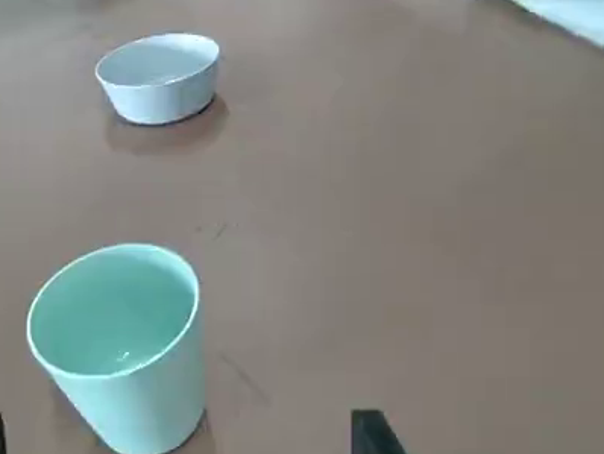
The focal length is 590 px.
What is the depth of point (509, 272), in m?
0.35
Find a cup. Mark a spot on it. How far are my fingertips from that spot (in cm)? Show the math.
Where the fingertips would meet: pixel (183, 415), depth ≈ 15.6 cm
Cup: pixel (114, 321), depth ≈ 30.8 cm
Forward = object depth - fingertip depth = 30.8 - 15.6 = 15.2 cm
Right of the fingertips ≈ -4.5 cm
Down from the fingertips ≈ 0.4 cm
Total distance = √(forward² + right² + down²) = √(15.2² + (-4.5)² + 0.4²) = 15.9 cm
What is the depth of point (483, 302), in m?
0.33
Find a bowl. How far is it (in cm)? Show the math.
Position in the image: (144, 66)
Edges: (99, 78), (214, 78)
Span in pixels = 214 - 99 = 115 px
Real span ≈ 11.1 cm
Distance = focal length × real span / span in pixels = 590 × 11.1 / 115 = 56.9 cm
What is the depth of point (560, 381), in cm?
28.8
